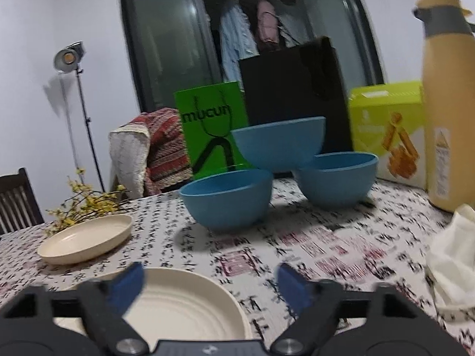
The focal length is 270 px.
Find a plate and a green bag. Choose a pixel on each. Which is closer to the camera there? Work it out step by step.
Plate: at (178, 303), depth ≈ 23.9 cm
Green bag: at (211, 110), depth ≈ 66.8 cm
Compare the depths: 23.9 < 66.8
Closer: plate
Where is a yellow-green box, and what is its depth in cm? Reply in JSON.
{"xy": [386, 115], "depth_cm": 42.4}
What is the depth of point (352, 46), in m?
2.100
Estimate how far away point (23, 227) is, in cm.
109.5
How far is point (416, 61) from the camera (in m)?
1.886
